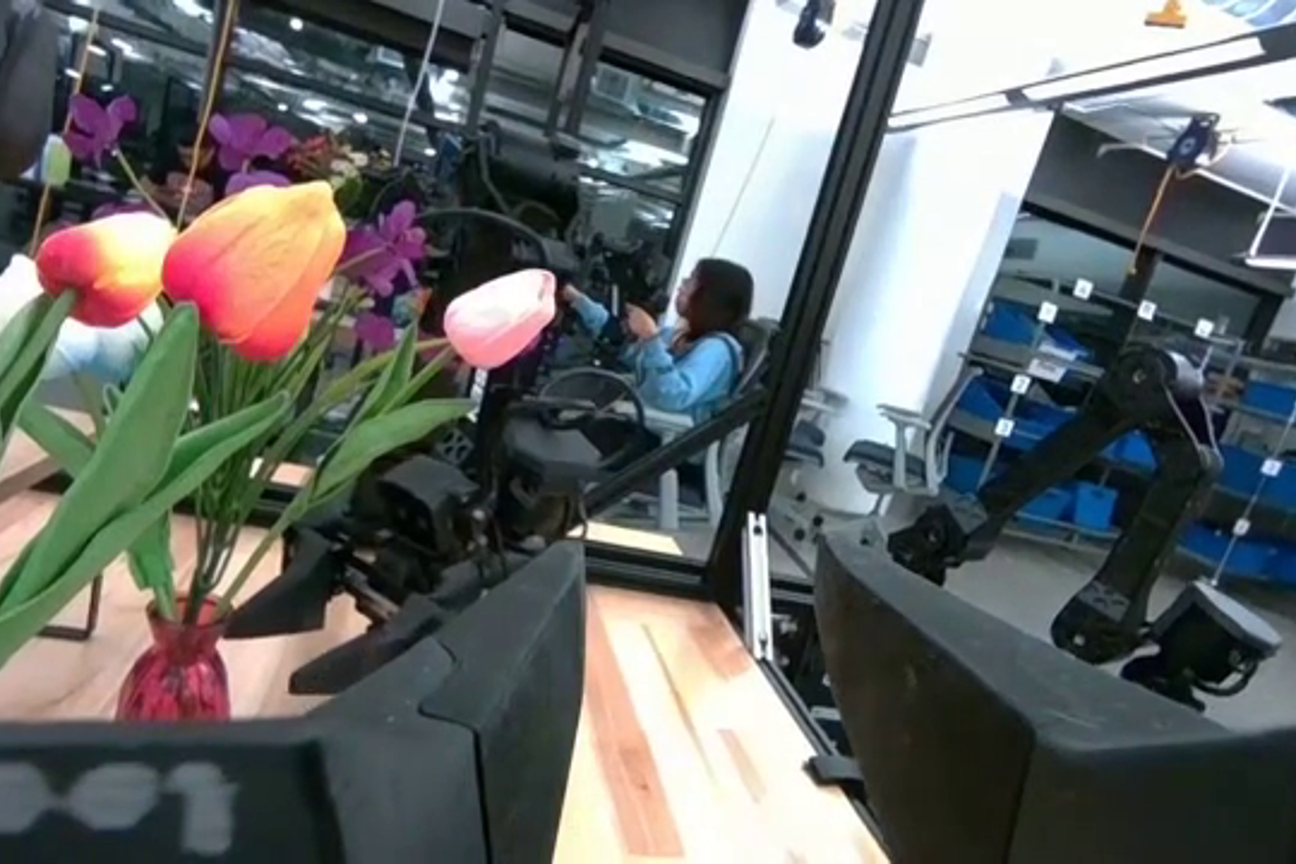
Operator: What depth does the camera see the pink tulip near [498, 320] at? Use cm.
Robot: Maybe 31.6 centimetres.
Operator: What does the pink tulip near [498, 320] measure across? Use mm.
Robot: I'd say 31 millimetres.
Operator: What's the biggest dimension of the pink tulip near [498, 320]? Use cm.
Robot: Best guess, 5.1 centimetres.
